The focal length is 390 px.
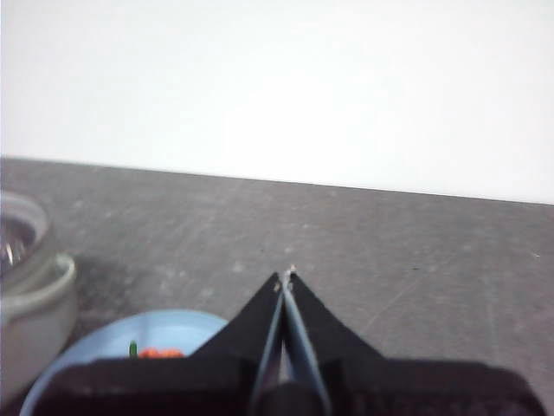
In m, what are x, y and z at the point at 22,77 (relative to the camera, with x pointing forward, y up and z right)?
(0.837, 0.277, -0.559)

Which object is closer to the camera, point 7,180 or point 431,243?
point 431,243

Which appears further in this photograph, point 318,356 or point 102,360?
point 318,356

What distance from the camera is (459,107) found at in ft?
2.353

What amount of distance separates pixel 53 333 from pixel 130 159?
593 millimetres

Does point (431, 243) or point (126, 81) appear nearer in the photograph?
point (431, 243)

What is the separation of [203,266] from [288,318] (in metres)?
0.462

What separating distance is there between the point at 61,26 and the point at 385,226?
73.8 centimetres

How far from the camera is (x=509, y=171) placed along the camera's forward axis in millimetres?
752

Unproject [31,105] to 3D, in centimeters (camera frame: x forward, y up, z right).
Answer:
(86.3, 22.4, -55.6)

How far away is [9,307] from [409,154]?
68.3 cm

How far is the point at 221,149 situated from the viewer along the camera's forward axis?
83.6 centimetres

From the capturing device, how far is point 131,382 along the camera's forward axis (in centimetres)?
5.3

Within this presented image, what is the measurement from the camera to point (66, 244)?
59.0 cm

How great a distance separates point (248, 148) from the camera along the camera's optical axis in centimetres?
82.4

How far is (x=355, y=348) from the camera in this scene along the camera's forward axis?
3.22 inches

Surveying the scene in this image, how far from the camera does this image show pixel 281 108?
0.776 metres

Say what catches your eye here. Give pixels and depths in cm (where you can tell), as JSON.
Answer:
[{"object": "plate", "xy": [113, 347], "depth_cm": 39.8}, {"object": "pumpkin", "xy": [160, 352]}]
